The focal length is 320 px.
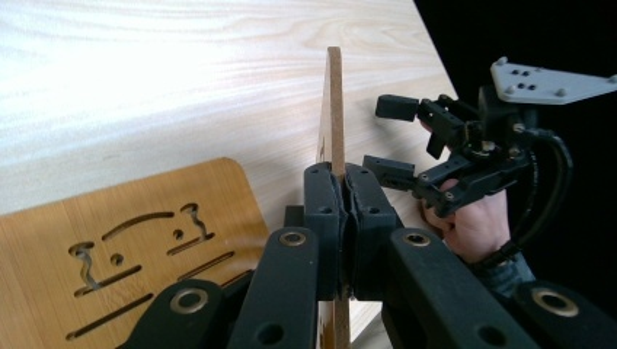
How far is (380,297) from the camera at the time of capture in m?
0.085

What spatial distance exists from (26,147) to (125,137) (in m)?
0.043

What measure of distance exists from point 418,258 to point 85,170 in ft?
0.554

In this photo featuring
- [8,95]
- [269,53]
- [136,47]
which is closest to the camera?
[8,95]

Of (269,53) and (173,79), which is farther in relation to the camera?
(269,53)

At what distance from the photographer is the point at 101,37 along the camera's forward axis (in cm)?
18.5

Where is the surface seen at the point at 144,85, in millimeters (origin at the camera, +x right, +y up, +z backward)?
(-101, 55, -194)

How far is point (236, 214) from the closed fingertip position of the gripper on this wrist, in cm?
10.1

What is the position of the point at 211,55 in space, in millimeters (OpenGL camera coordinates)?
(-71, 87, -231)

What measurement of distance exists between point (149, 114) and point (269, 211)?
10.0 cm

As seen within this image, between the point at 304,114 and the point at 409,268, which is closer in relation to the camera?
the point at 409,268

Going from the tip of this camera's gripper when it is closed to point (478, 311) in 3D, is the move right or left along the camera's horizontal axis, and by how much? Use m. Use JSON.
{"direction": "right", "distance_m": 0.019}

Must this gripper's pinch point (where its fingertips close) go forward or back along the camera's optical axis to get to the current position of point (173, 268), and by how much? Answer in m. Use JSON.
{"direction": "forward", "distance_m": 0.053}

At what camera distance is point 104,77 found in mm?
180

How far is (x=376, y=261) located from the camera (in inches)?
3.26

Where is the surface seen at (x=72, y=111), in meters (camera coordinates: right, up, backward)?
(-0.125, 0.034, -0.165)

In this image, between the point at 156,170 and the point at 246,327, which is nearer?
the point at 246,327

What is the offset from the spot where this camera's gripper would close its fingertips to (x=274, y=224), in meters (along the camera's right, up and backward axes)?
(-0.034, -0.028, -0.109)

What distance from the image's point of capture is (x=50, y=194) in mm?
150

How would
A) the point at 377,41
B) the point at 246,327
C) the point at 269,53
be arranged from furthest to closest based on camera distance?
1. the point at 377,41
2. the point at 269,53
3. the point at 246,327

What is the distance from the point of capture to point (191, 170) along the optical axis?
7.42 inches

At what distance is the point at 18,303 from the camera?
0.419 feet

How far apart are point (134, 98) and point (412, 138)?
11.70 inches

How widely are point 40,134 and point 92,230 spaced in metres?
0.055

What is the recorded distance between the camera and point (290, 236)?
0.077 metres

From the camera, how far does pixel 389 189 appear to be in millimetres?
316

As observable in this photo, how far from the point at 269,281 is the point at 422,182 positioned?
0.643ft
